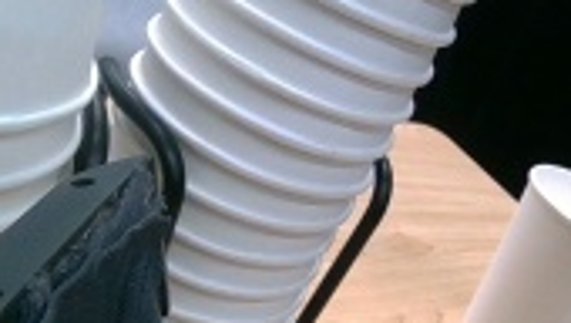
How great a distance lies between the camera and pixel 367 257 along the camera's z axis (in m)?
0.46

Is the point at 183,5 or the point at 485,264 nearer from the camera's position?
the point at 183,5

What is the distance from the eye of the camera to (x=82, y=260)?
0.262 feet

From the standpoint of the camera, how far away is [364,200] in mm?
530

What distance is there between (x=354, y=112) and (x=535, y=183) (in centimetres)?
19.3

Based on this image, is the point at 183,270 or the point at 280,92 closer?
the point at 280,92

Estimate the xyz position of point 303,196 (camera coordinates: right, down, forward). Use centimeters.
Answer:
(0.6, 1.1, 22.7)

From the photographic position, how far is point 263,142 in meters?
0.21

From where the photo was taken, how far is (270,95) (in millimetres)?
209

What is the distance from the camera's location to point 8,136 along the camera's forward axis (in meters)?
0.17

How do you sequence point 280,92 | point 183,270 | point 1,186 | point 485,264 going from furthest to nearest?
1. point 485,264
2. point 183,270
3. point 280,92
4. point 1,186

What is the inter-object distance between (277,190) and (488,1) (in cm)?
145.2

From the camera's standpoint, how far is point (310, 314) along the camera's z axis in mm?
278

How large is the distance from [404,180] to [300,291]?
344 millimetres

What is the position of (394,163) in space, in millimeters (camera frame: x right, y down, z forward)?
(93, 2, 609)

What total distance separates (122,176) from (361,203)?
0.43 m

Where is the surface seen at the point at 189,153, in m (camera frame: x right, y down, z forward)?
(-0.027, -0.002, 0.219)

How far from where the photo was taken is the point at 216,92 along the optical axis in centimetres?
21.3

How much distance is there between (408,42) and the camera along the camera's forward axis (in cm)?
21.1

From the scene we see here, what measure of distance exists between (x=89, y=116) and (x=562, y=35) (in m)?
1.36

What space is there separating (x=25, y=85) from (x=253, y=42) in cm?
6.4

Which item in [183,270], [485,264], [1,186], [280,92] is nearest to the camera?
[1,186]
